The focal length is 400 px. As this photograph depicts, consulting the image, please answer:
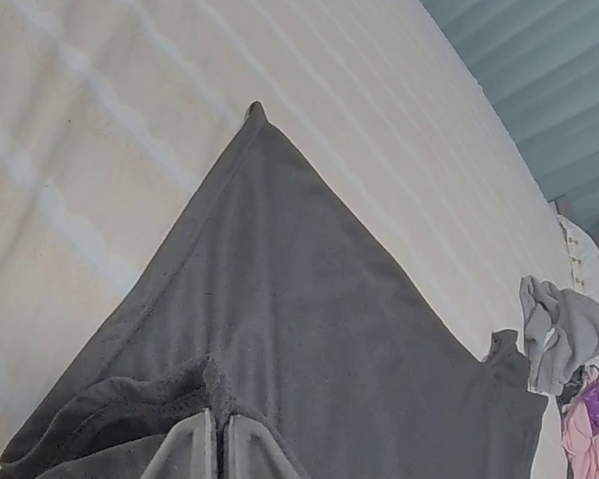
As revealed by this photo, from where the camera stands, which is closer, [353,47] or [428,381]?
[428,381]

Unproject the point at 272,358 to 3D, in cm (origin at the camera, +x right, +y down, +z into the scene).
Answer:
(-1.5, 7.3, 23.8)

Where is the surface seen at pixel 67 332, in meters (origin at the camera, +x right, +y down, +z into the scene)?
(-0.104, 0.044, 0.159)

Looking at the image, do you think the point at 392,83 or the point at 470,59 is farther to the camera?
the point at 470,59

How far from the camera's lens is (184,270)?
214 millimetres

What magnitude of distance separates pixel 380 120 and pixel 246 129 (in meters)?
0.243

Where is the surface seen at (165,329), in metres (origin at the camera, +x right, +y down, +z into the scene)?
(-0.068, 0.047, 0.194)

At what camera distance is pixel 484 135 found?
0.914 m

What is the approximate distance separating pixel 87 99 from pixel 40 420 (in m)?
0.176

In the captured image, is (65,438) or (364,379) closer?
(65,438)

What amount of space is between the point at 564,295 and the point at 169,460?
2.627 ft

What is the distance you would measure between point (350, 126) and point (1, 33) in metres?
0.330

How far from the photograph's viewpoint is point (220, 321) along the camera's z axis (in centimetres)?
22.0

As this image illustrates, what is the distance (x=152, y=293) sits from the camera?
0.640ft

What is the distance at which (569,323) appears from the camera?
24.44 inches

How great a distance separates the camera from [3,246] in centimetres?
14.7

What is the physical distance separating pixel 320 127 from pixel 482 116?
82.3cm

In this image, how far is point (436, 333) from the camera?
1.288 feet

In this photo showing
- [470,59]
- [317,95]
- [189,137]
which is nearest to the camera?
[189,137]

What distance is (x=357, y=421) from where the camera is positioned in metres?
0.275

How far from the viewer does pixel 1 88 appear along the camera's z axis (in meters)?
0.163

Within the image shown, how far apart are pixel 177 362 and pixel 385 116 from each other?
1.346 ft

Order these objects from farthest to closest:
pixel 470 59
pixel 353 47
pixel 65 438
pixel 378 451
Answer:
pixel 470 59 > pixel 353 47 > pixel 378 451 > pixel 65 438
